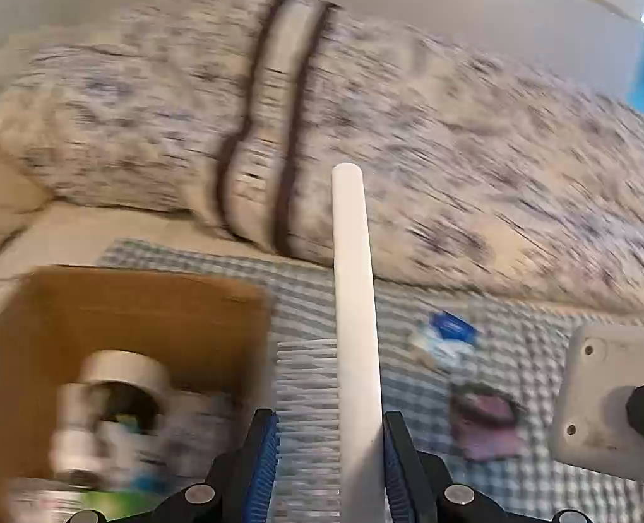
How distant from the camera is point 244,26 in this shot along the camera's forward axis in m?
0.635

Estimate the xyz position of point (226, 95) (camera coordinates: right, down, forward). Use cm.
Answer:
(-17.4, -31.3, 66.5)

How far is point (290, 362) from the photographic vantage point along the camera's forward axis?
0.394 meters

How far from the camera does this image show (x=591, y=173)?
57.6 centimetres

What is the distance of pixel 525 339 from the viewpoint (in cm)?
43.1

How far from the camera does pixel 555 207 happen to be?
0.522 m

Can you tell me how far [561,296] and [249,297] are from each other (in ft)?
1.442

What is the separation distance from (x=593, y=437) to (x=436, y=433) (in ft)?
0.800

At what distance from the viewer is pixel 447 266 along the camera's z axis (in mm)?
474

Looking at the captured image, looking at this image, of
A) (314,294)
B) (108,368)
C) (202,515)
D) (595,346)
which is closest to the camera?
(202,515)

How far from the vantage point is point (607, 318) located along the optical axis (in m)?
0.465

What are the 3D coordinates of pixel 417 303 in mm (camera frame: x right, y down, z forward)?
(118, 51, 471)

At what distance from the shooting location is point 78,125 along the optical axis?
52.7 cm

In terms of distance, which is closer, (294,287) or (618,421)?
(618,421)

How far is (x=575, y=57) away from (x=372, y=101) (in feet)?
2.665

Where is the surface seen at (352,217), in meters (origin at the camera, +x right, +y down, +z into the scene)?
(0.012, -0.017, 0.148)

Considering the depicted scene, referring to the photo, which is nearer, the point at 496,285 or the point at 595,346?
the point at 595,346

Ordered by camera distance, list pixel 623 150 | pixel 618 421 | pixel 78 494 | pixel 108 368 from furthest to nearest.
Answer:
pixel 623 150 > pixel 108 368 > pixel 78 494 > pixel 618 421

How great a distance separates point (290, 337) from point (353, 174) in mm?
288

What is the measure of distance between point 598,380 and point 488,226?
0.395 m

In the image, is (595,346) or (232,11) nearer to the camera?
(595,346)

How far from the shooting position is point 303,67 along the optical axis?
2.124ft

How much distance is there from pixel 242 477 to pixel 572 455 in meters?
0.127
